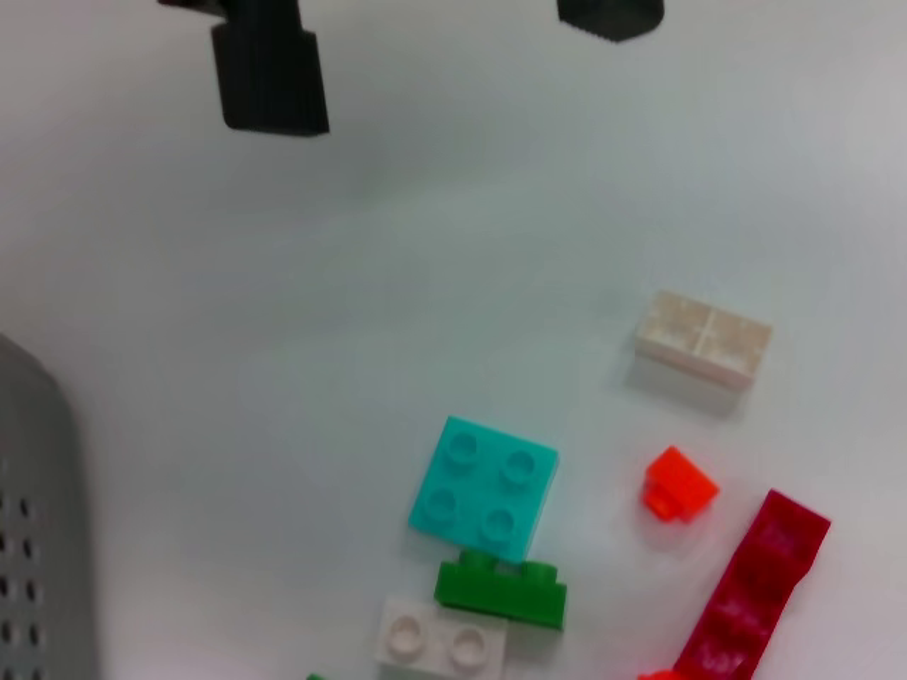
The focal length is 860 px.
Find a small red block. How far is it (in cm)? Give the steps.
Location: (678, 489)
Opposite edges: (650, 464), (698, 512)
Apparent size = √((698 − 650)² + (512 − 464)²) = 68 px
True size ≈ 1.5 cm
Depth = focal length × true size ÷ apparent size = 860 × 1.5 ÷ 68 = 19.0 cm
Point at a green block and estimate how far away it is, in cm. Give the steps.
Location: (530, 595)
Opposite edges: (440, 573), (564, 599)
Apparent size = √((564 − 440)² + (599 − 573)²) = 127 px
True size ≈ 3.0 cm
Depth = focal length × true size ÷ apparent size = 860 × 3.0 ÷ 127 = 20.3 cm
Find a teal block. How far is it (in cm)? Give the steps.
Location: (483, 492)
Opposite edges: (428, 470), (540, 509)
Apparent size = √((540 − 428)² + (509 − 470)²) = 119 px
True size ≈ 3.0 cm
Depth = focal length × true size ÷ apparent size = 860 × 3.0 ÷ 119 = 21.7 cm
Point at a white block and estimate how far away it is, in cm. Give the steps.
Location: (430, 638)
Opposite edges: (379, 627), (503, 654)
Apparent size = √((503 − 379)² + (654 − 627)²) = 127 px
True size ≈ 3.1 cm
Depth = focal length × true size ÷ apparent size = 860 × 3.1 ÷ 127 = 21.0 cm
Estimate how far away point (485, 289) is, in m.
0.248
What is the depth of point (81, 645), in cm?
21.5
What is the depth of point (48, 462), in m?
0.225
